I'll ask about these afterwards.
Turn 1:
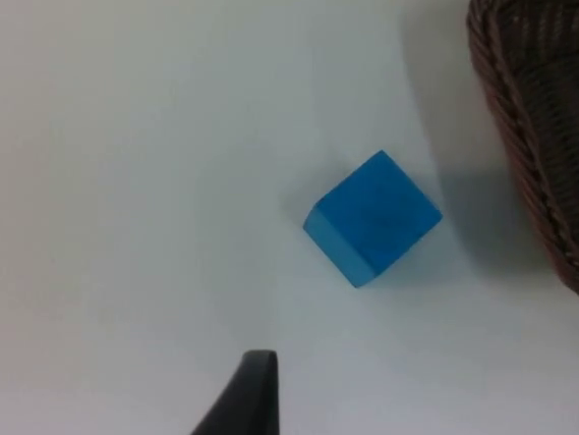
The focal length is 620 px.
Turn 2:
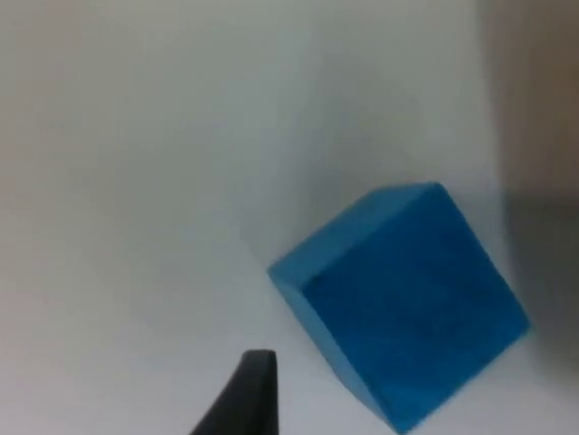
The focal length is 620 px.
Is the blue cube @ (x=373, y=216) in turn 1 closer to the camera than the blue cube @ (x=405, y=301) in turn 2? Nope
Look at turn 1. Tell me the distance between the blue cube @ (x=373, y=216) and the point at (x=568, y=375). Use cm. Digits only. 15.1
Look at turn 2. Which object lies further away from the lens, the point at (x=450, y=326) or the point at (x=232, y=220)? point at (x=232, y=220)
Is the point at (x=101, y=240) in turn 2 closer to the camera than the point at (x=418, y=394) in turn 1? Yep
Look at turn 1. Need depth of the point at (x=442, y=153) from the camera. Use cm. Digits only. 38.3
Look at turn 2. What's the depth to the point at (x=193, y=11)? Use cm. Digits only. 20.6
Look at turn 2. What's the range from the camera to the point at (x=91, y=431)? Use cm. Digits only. 19.5
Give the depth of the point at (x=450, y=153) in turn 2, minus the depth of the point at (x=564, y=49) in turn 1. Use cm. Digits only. -17.0
